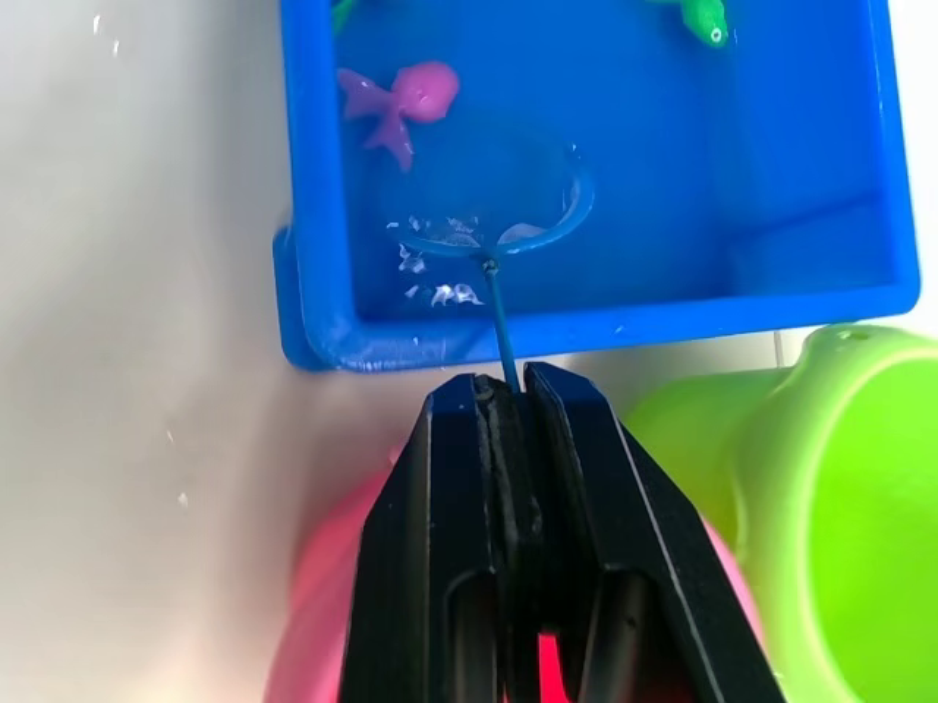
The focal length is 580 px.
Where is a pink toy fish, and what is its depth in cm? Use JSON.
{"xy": [425, 88], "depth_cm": 18.6}
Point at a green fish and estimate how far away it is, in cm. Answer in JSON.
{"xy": [698, 21], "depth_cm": 23.2}
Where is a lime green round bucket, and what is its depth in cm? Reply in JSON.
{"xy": [809, 460], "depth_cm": 14.2}
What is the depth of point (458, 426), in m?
0.07
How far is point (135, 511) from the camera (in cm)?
17.2
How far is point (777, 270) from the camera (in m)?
0.23
